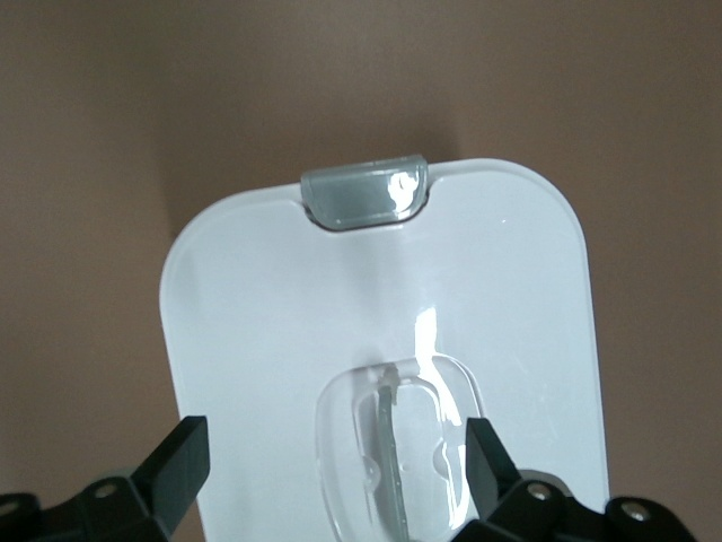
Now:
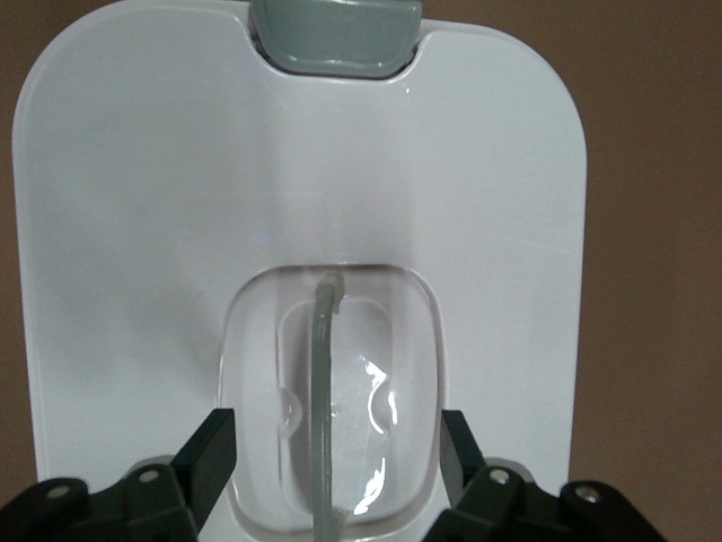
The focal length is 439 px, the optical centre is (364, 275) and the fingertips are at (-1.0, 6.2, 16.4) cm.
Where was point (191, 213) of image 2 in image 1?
[281, 343]
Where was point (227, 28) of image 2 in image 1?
[288, 211]
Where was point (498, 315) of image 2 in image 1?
[525, 381]
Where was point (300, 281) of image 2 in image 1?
[366, 377]
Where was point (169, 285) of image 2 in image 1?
[273, 395]
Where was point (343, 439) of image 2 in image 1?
[414, 488]
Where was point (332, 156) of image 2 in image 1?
[376, 284]
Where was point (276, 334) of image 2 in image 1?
[354, 417]
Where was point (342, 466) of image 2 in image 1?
[415, 509]
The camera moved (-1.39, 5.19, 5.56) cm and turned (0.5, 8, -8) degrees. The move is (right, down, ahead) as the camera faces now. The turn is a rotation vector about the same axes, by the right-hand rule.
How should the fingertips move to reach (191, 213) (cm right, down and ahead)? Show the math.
Same point in image 1: (281, 343)
Lens distortion: small
Without the rotation = (281, 343) rotated by (-0.5, -8, 8) degrees = (206, 333)
Parallax in y = 333 - 213 = 120 px
Pixels from centre = 333 - 275 = 58 px
Depth = (focal length * move down - pixels from centre * move ahead) / parallax = (439 * 5.19 - 58 * 5.56) / 120 = (2278.41 - 322.48) / 120 = 1955.93 / 120 = 16.3 cm
Right of the camera = (x - centre x) * depth / focal length = (191 - 364) * 16.3 / 439 = -6.4 cm
Down from the camera = (y - centre y) * depth / focal length = (213 - 275) * 16.3 / 439 = -2.3 cm
From the fingertips = (right, down, depth) - fingertips = (-6.4, -2.3, 16.3) - (-1.0, 6.2, 16.4) = (-5.4, -8.5, -0.1) cm
Between the fingers? no
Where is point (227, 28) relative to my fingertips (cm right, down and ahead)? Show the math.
Same point in image 1: (288, 211)
Lens distortion: small
Without the rotation = (288, 211) rotated by (-0.5, -8, 8) degrees = (233, 198)
Parallax in y = 198 - 28 = 170 px
Pixels from centre = 198 - 275 = -77 px
Depth = (focal length * move down - pixels from centre * move ahead) / parallax = (439 * 5.19 - (-77) * 5.56) / 170 = (2278.41 - (-428.12)) / 170 = 2706.53 / 170 = 15.9 cm
Right of the camera: about -5.0 cm
Down from the camera: about -9.1 cm
From the fingertips = (right, down, depth) - fingertips = (-5.0, -9.1, 15.9) - (-1.0, 6.2, 16.4) = (-4.0, -15.3, -0.5) cm
Between the fingers? no
